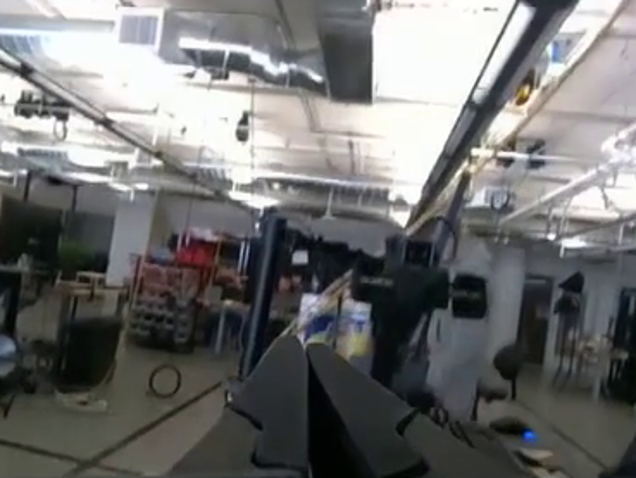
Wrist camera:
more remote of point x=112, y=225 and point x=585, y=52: point x=112, y=225
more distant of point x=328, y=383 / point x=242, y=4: point x=242, y=4
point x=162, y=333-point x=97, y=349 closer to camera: point x=97, y=349
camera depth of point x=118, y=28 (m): 3.73
